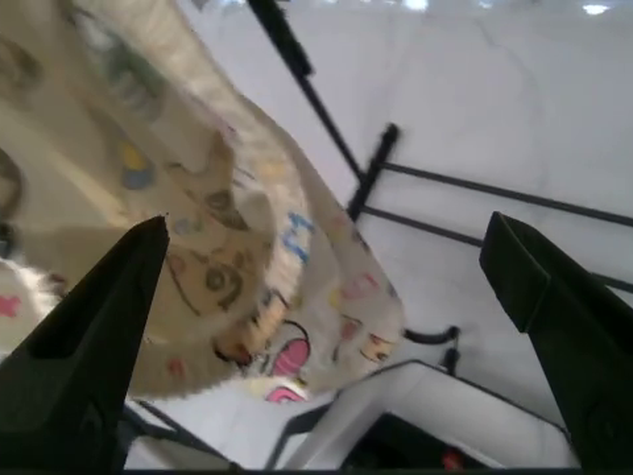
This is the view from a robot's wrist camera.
The estimated depth of the spot at <402, 283> from the camera is 107 cm.
As for the spot at <611, 86> and the spot at <418, 384>, the farther away is the spot at <611, 86>.
From where the picture was taken, the spot at <430, 73> is about 124 cm away.
From where the picture was taken, the spot at <501, 37> is about 117 cm away.
The spot at <404, 170> has a depth from the camera of 117 cm.
The camera is separated from the spot at <562, 190> by 99 cm.
